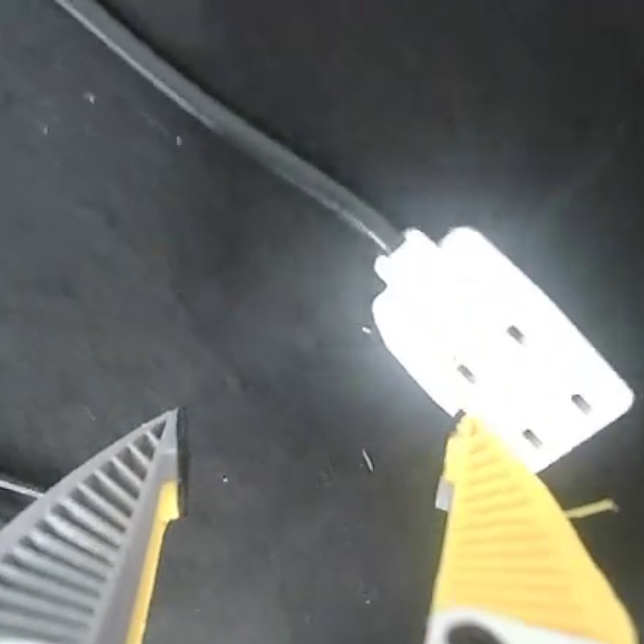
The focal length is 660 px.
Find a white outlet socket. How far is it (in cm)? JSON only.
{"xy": [502, 348], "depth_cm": 14.2}
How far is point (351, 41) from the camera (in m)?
0.119
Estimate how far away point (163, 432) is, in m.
0.119
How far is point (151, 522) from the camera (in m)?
0.103
